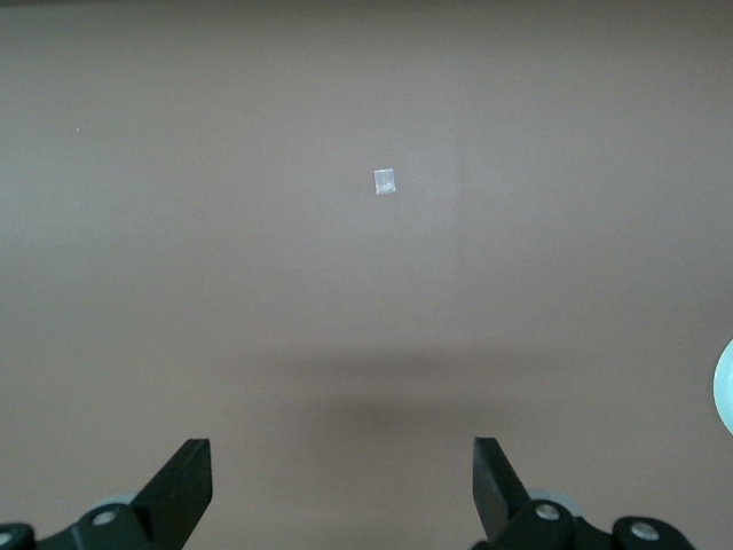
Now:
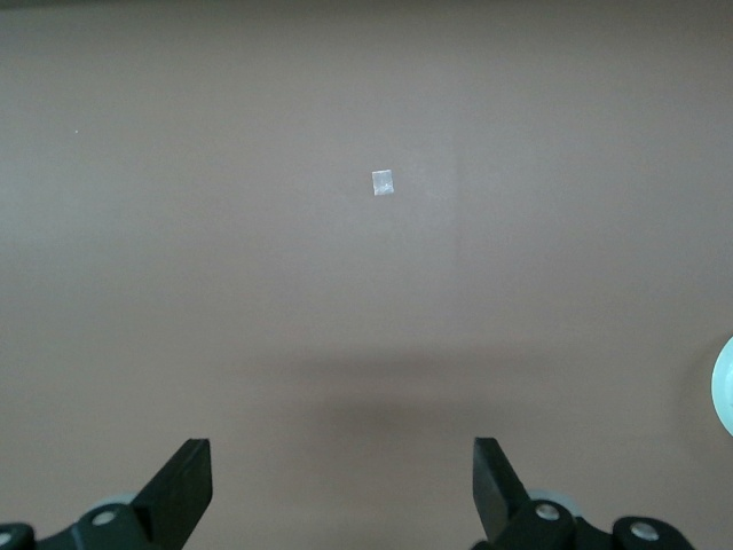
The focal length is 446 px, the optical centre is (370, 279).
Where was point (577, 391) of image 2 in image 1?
[579, 391]
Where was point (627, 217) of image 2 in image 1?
[629, 217]
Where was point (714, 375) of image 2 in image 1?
[716, 376]
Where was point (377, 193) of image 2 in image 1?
[379, 191]
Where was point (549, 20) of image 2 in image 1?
[552, 19]
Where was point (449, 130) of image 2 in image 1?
[451, 129]
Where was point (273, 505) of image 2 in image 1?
[273, 505]
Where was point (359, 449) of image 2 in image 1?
[360, 449]
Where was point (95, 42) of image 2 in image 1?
[96, 40]
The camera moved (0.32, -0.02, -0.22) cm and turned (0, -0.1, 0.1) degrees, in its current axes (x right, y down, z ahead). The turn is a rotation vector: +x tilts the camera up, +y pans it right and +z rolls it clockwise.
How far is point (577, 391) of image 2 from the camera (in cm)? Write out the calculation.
In image 1: (579, 391)
Lens distortion: small
With the camera's turn undone = (579, 391) rotated by (0, 0.1, -0.1) degrees = (580, 391)
Parallax in x = 580 - 577 = 3 px, too small to triangulate
Estimated depth ≈ 54.8 cm
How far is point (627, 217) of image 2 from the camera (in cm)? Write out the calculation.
In image 1: (629, 217)
Lens distortion: small
With the camera's turn undone = (629, 217) rotated by (0, 0.1, -0.1) degrees = (630, 216)
Parallax in x = 630 - 627 = 3 px, too small to triangulate
Estimated depth ≈ 53.2 cm
